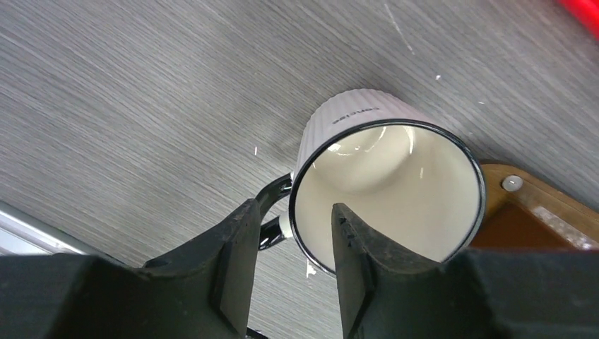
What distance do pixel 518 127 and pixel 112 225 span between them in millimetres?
336

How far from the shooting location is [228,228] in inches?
4.10

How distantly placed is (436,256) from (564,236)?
10.4 centimetres

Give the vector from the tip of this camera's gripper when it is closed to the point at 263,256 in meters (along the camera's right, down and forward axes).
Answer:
(-0.029, 0.059, 0.124)

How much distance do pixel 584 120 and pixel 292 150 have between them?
0.682 feet

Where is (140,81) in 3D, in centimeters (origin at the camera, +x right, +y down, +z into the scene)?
(-11.3, -6.4, 21.6)

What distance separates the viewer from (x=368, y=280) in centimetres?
6.7

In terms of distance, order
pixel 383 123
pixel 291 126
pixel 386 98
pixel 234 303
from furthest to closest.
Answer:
pixel 291 126
pixel 386 98
pixel 383 123
pixel 234 303

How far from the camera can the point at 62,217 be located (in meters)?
0.268

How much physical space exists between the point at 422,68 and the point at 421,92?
0.016 metres

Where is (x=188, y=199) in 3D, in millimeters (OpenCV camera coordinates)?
(-92, 23, 254)

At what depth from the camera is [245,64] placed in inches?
8.19

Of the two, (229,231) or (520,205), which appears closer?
(229,231)

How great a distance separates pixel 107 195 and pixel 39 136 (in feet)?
0.217

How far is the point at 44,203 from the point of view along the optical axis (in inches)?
10.34

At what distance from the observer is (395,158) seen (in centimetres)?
21.3

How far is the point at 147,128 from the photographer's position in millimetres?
230

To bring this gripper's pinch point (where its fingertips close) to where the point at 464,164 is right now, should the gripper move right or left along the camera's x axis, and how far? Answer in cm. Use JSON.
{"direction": "right", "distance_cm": 7.4}

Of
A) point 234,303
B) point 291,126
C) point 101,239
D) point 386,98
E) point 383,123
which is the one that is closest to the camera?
point 234,303

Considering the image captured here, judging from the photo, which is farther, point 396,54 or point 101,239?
point 101,239

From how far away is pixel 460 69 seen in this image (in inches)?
7.99

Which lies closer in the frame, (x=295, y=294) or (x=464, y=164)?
(x=464, y=164)

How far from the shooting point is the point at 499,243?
200mm

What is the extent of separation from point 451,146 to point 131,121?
8.55 inches

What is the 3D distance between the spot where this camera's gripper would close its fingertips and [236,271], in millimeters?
62

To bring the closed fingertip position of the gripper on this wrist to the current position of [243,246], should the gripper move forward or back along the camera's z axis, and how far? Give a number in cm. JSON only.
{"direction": "back", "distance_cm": 4.8}

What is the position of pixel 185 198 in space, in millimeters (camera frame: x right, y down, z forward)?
(-95, 23, 254)
